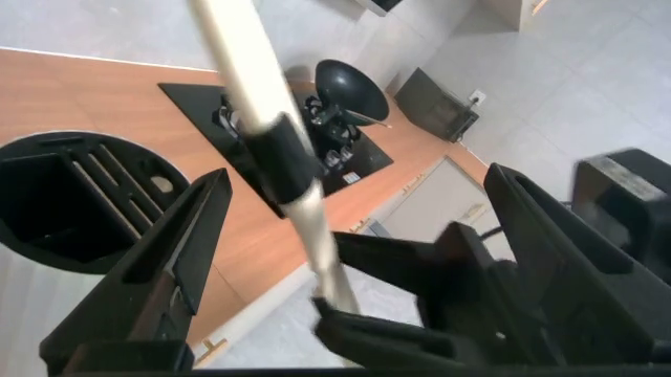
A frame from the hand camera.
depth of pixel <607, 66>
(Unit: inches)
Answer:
61.4 inches.
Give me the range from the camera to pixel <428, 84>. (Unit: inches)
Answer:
70.8 inches, roughly.
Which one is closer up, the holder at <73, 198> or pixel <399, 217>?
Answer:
The closer one is the holder at <73, 198>.
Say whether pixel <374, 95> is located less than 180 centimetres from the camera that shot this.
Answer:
yes
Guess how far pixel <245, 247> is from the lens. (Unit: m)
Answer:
About 0.566 metres.
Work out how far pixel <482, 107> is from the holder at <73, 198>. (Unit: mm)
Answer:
About 2086 millimetres, straight-line.
